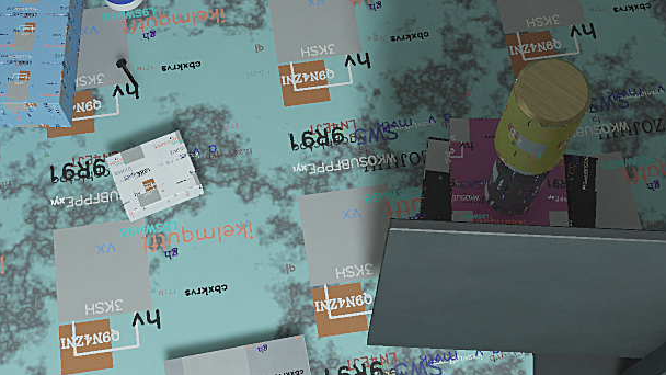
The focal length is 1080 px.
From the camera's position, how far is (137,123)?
1232 millimetres

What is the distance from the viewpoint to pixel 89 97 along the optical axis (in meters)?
1.24

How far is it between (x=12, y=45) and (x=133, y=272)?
0.934 feet

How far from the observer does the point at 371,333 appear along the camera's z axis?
987 mm

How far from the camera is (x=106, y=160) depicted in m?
1.19

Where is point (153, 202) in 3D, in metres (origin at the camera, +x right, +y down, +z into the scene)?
(-0.194, 0.016, 1.170)

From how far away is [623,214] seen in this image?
47.30 inches

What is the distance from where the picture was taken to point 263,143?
48.26 inches

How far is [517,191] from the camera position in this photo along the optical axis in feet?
3.54

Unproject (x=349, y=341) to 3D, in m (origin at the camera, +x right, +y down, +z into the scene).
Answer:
(0.018, 0.163, 1.148)

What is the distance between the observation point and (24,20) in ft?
3.95

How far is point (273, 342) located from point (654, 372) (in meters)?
0.38

